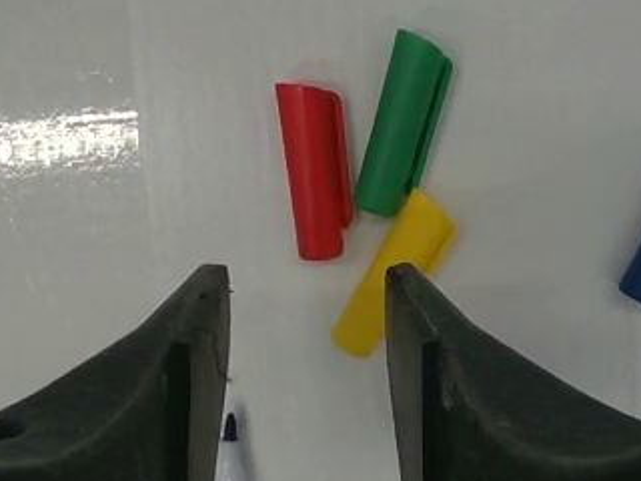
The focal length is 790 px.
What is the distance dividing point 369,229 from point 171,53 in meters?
0.064

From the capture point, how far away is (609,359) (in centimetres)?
19.2

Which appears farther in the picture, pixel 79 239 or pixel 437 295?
pixel 79 239

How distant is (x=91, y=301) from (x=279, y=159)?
61 mm

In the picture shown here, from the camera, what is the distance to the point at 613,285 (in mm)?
188

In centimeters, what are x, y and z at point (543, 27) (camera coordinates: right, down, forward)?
(5.1, -4.9, 17.9)

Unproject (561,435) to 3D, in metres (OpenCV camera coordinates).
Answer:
(0.021, 0.017, 0.071)

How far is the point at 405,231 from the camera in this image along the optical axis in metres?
0.183

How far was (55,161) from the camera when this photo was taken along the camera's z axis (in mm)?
195

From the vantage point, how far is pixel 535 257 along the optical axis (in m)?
0.189

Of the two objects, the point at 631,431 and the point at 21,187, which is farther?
the point at 21,187

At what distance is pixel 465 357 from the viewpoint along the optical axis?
9.8cm

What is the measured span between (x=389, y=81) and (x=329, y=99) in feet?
0.047

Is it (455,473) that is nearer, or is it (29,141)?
(455,473)

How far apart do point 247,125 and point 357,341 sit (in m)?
0.058

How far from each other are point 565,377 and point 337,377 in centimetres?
5.6

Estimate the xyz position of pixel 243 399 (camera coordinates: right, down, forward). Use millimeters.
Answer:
(-20, 40, 202)

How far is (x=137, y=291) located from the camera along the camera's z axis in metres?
0.199

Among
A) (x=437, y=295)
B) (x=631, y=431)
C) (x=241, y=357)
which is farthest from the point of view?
(x=241, y=357)

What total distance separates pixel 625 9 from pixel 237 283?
0.367 ft

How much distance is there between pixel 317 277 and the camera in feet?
0.638

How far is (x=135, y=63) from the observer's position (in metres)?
0.189

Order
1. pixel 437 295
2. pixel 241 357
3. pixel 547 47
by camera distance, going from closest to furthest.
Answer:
1. pixel 437 295
2. pixel 547 47
3. pixel 241 357
